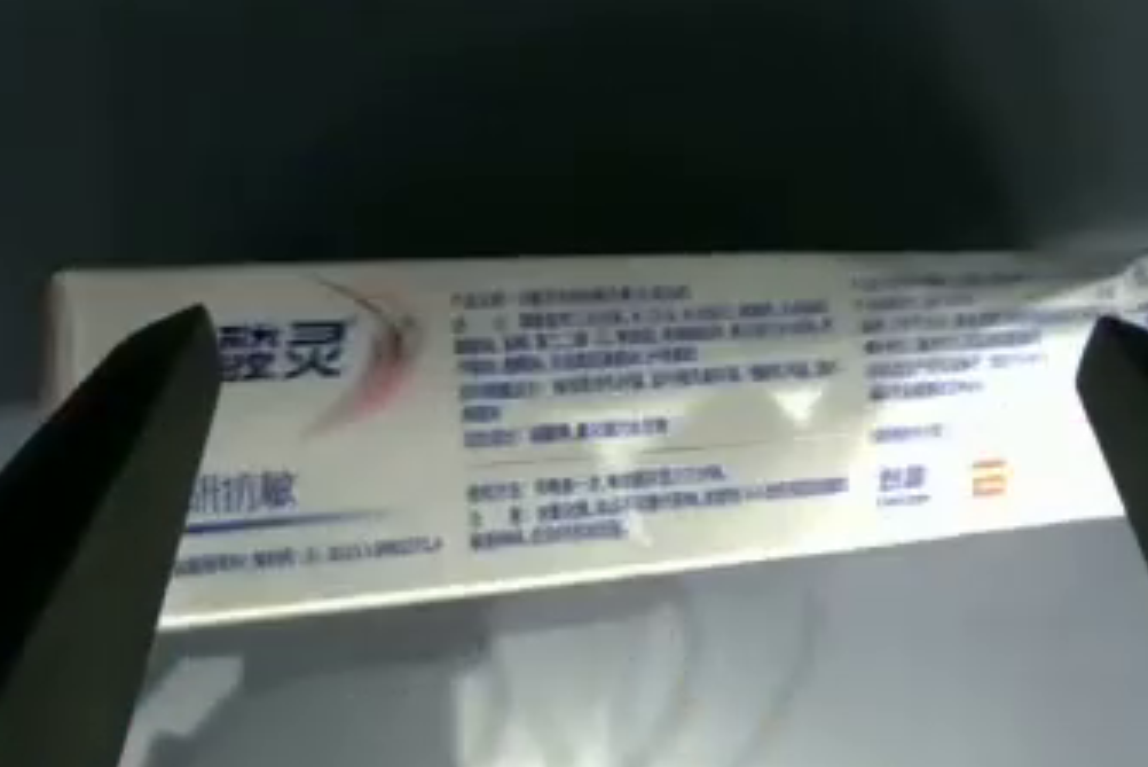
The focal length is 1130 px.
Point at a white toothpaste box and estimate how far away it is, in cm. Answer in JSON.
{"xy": [510, 428], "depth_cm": 14.1}
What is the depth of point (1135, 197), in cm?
24.3
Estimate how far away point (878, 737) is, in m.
0.21
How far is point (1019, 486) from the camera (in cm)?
15.5
